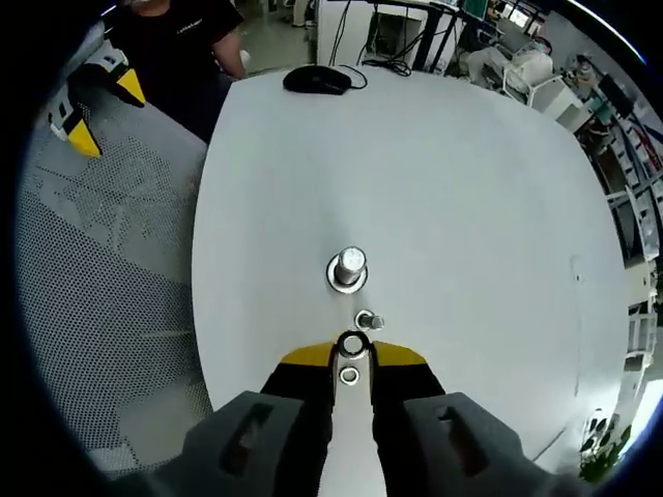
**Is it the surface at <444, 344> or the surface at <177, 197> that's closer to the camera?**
The surface at <444, 344>.

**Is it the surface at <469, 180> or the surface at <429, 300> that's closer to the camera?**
The surface at <429, 300>.

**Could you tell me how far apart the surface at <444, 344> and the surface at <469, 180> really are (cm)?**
~21.5 cm.

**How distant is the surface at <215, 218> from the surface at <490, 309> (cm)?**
~33.6 cm.

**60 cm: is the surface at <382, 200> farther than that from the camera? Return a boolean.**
False

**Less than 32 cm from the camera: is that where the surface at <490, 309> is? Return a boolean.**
True

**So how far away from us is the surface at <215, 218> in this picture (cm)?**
~21.9 cm.

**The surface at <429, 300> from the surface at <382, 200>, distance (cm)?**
~11.9 cm.

